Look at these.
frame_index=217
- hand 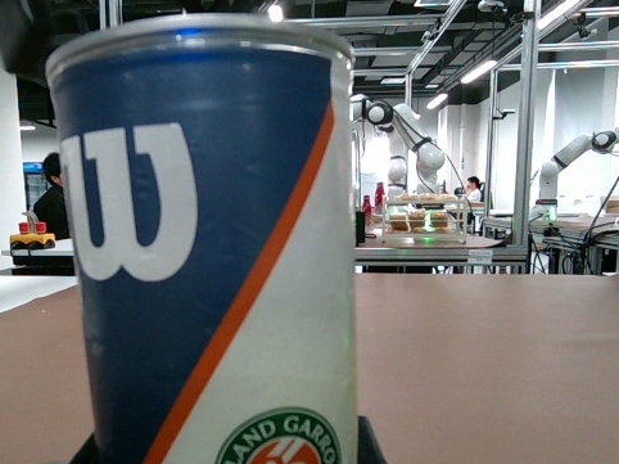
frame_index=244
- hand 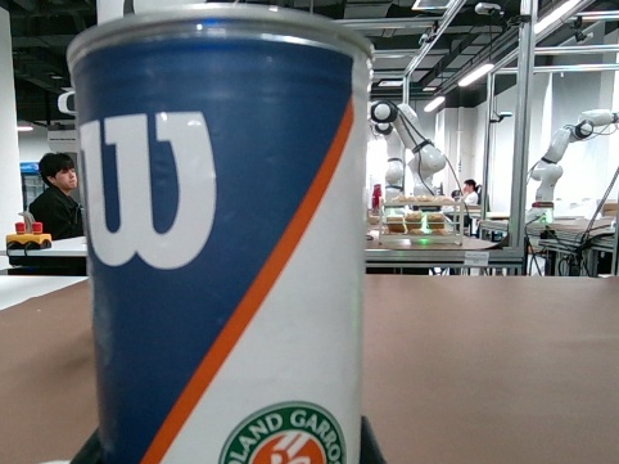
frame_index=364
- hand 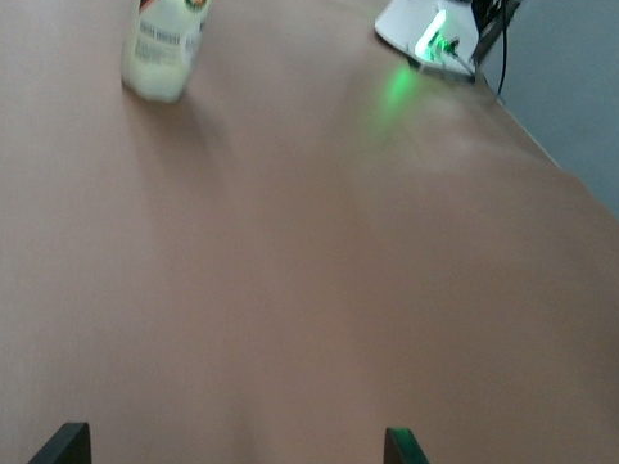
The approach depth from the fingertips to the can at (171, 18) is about 32.4 cm.
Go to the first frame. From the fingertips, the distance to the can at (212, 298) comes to 8.9 cm.
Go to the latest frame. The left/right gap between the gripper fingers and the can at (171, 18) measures 8.1 cm to the left.
